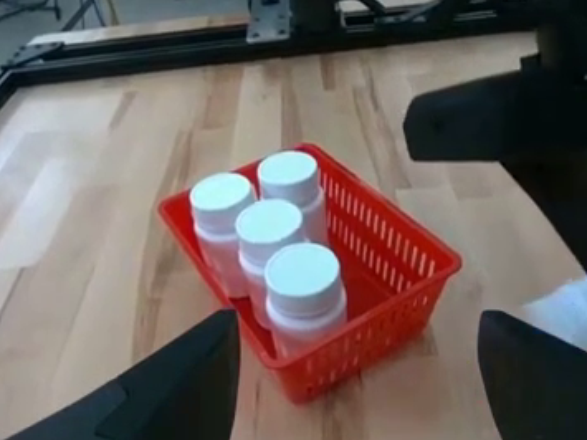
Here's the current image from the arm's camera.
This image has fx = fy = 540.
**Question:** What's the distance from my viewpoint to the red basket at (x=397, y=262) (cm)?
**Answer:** 31.1 centimeters

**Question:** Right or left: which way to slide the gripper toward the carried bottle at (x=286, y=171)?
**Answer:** left

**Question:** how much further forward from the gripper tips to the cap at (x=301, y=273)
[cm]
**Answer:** 13.2 centimeters

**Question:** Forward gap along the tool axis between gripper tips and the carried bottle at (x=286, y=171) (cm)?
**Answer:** 21.2 centimeters

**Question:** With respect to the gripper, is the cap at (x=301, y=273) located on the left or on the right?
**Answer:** left

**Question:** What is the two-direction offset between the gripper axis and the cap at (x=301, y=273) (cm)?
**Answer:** 1.6 centimeters to the left / 4.4 centimeters down

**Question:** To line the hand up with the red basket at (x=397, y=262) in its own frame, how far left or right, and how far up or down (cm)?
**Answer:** 3.8 centimeters to the right / 6.3 centimeters down

